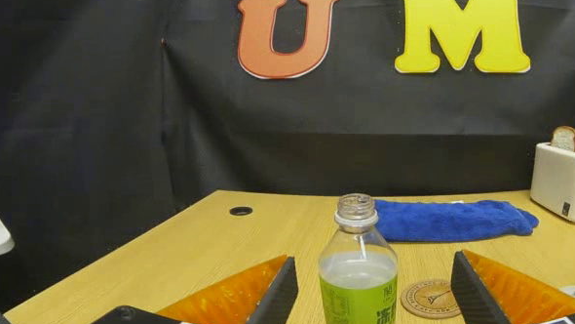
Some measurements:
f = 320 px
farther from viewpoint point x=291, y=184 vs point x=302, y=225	point x=291, y=184
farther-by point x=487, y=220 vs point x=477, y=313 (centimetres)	34.9
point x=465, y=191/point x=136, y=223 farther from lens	point x=136, y=223
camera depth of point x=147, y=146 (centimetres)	78.1
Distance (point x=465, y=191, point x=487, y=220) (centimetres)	21.9
